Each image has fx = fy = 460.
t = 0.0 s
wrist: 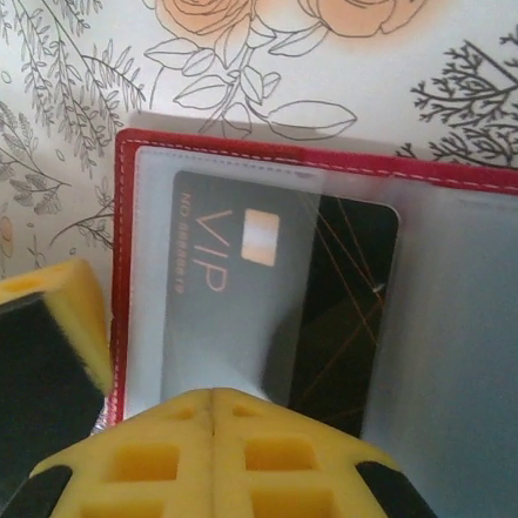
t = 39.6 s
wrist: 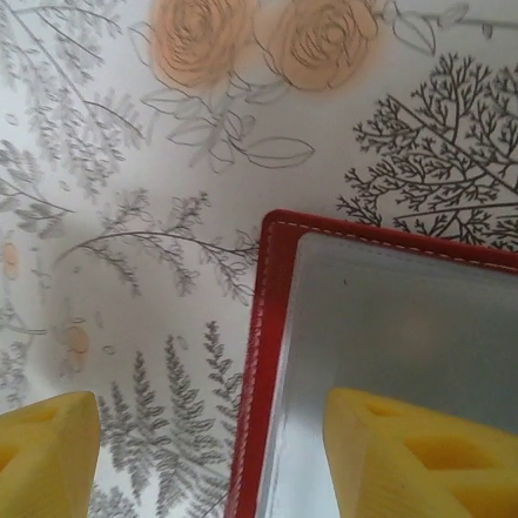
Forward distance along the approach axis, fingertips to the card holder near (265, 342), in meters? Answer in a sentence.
The axial distance from the jaws to the card holder near (265, 342) is 0.031 m.
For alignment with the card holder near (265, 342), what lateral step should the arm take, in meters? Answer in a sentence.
The TCP must translate sideways to align with the card holder near (265, 342), by 0.015 m to the right.
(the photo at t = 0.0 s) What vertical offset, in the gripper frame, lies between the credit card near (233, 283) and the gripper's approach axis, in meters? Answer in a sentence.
In the wrist camera image, the vertical offset of the credit card near (233, 283) from the gripper's pointing line is 0.015 m up.
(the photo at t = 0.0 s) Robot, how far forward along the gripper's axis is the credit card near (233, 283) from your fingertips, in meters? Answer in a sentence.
The gripper's remaining advance to be level with the credit card near (233, 283) is 0.026 m.
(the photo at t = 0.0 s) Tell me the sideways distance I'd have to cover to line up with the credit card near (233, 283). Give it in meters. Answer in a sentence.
The side-to-side move that centers the gripper on the credit card near (233, 283) is 0.005 m to the right.
